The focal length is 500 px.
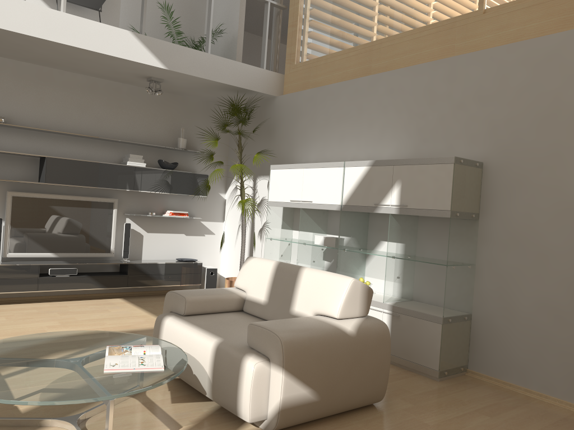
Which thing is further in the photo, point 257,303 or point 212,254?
point 212,254

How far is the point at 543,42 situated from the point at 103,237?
5.07 meters

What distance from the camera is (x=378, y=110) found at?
502 cm

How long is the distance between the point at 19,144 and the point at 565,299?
18.3ft

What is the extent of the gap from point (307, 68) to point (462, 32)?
2.13 m

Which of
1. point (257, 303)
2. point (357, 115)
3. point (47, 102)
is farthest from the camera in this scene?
point (47, 102)

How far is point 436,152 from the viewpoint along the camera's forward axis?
4.45 m

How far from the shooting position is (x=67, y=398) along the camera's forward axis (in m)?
2.15

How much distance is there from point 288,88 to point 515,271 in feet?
12.1

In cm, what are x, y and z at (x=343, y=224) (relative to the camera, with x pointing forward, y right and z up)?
(482, 55, -10)

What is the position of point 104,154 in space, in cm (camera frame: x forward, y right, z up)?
(617, -227, 75)

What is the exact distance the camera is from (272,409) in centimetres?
273

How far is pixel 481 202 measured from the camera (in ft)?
13.4

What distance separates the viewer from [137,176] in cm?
614

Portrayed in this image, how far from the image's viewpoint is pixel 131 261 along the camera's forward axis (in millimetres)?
6268

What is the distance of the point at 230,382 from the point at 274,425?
13.4 inches

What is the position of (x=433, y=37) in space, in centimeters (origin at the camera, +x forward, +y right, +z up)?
(466, 137, 166)

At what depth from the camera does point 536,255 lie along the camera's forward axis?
371 cm

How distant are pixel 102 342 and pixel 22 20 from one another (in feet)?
10.7

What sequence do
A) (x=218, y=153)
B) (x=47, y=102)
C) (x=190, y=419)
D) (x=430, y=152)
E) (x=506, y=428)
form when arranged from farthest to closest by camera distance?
(x=218, y=153)
(x=47, y=102)
(x=430, y=152)
(x=506, y=428)
(x=190, y=419)

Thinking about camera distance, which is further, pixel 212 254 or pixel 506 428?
pixel 212 254

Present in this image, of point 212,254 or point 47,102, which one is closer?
point 47,102

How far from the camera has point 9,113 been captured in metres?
5.51
